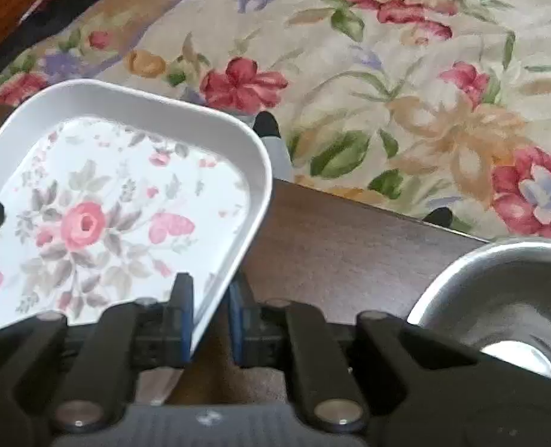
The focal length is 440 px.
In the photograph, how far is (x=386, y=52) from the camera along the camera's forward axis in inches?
26.55

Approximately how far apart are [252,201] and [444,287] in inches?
3.23

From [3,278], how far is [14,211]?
3.0cm

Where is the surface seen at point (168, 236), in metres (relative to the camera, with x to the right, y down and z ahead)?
(-0.039, 0.005, 0.158)

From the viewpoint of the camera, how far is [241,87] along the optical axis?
64.9cm

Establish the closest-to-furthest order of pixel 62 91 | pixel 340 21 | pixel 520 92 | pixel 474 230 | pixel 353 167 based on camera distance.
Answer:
pixel 62 91, pixel 474 230, pixel 353 167, pixel 520 92, pixel 340 21

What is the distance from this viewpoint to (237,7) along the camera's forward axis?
755 mm

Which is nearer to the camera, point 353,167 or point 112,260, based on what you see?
point 112,260

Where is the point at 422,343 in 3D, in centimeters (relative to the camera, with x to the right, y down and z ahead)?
(3.0, 2.4, 8.3)

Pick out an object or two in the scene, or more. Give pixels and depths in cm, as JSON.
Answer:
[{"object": "steel bowl", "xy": [532, 314], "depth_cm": 16.8}, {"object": "bench", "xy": [359, 230], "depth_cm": 21.9}]

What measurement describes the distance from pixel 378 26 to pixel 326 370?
75.5cm

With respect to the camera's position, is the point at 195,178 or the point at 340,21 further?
the point at 340,21

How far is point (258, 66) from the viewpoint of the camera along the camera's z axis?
67.3cm

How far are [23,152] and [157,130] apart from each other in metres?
0.07

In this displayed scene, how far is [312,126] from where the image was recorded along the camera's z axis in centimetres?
59.4

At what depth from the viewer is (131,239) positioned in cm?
15.8

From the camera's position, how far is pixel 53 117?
18.0cm

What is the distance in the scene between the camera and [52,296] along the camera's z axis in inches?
5.94
